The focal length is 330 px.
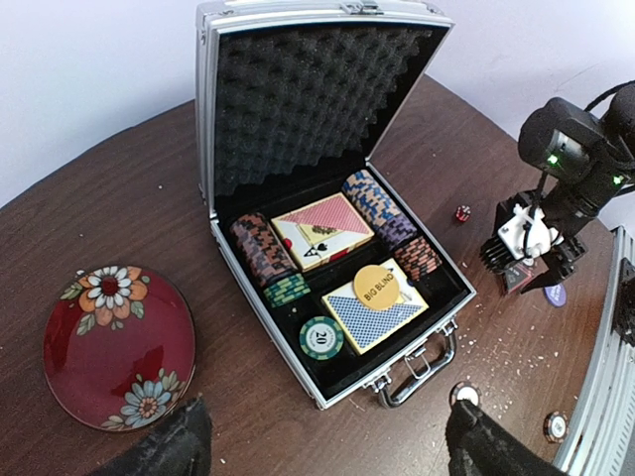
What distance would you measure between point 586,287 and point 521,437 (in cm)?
29.2

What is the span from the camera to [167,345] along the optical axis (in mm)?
268

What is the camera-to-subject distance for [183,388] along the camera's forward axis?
0.797 feet

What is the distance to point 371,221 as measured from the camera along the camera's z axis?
36.1cm

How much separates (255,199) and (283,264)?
8.0 cm

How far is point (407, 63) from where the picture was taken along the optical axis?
0.281m

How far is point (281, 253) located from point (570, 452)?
0.421m

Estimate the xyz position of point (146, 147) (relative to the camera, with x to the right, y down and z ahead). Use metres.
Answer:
(-0.242, -0.137, 0.390)

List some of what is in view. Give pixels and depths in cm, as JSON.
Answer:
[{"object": "blue card box", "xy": [376, 315], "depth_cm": 30.6}, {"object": "pink card box", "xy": [322, 231], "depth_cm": 34.3}]

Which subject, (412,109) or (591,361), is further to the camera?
(412,109)

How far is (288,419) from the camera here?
266 millimetres

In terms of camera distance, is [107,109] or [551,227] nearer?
[551,227]

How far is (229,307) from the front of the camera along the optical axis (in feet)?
1.011

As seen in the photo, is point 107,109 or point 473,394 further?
point 107,109

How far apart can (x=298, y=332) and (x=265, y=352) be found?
0.117 feet

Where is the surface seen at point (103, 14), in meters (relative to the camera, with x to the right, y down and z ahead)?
(-0.256, -0.270, 0.259)

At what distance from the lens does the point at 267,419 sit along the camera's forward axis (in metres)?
0.262

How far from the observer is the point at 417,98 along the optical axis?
22.97 inches
